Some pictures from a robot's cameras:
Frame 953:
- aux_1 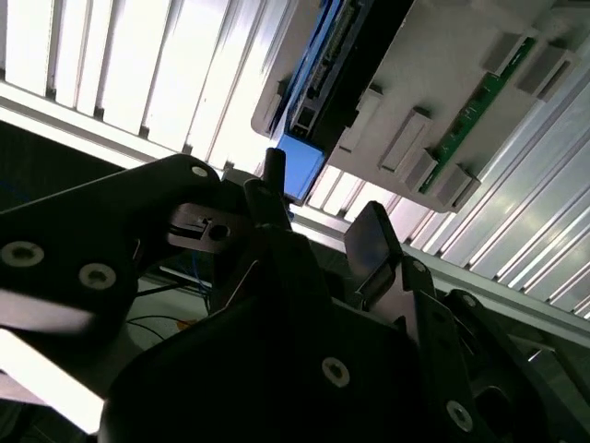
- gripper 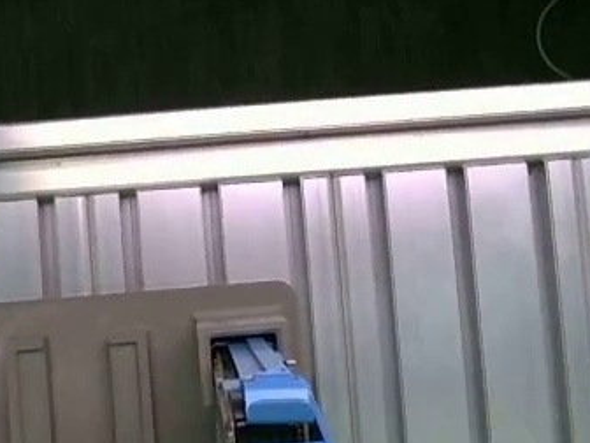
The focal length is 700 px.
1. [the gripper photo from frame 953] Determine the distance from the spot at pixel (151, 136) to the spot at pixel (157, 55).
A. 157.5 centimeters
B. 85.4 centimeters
B
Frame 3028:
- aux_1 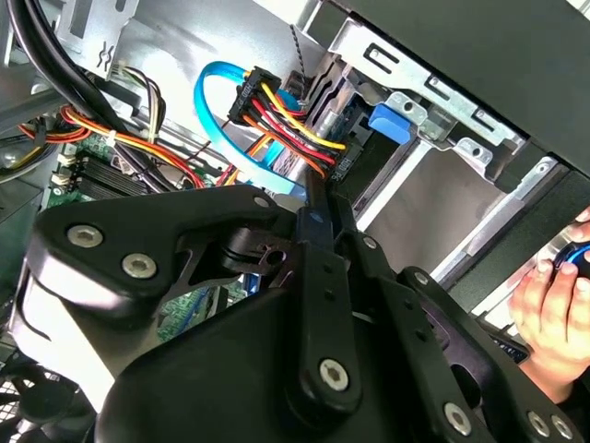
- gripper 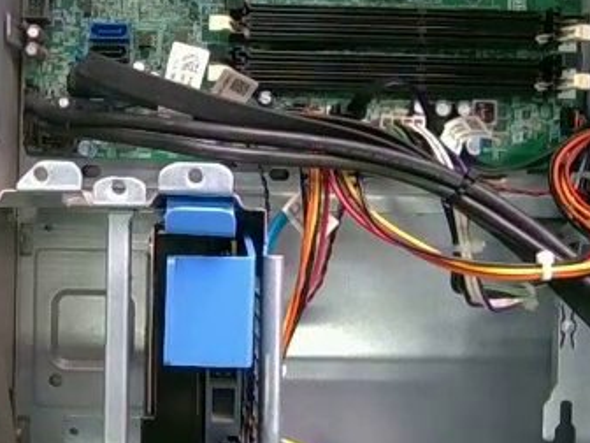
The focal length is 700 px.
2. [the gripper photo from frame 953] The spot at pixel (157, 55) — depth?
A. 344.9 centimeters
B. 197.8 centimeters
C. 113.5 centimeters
C
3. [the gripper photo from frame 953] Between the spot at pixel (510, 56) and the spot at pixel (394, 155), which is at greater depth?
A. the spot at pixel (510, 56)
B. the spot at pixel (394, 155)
A
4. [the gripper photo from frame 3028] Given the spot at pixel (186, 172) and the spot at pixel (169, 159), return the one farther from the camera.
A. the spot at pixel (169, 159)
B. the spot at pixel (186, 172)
A
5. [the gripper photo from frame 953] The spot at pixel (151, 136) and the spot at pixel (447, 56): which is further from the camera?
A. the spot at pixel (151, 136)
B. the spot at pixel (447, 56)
B
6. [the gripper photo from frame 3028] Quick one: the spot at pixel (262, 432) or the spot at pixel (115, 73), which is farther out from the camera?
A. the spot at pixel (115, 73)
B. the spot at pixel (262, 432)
A
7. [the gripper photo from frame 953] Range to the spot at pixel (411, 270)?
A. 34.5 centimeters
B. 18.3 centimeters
A
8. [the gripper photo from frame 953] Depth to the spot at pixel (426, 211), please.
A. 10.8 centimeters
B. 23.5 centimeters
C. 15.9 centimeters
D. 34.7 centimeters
D
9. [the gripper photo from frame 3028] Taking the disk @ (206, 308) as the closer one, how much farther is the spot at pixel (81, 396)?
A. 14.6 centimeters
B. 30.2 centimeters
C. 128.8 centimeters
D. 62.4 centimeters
A
